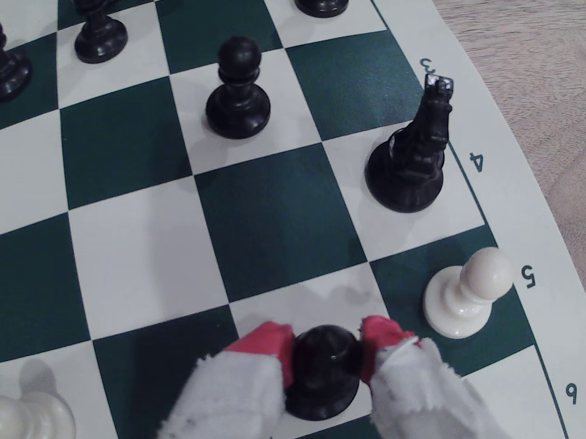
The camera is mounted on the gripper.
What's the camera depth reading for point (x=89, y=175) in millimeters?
152mm

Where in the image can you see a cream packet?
not in frame

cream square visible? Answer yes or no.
yes

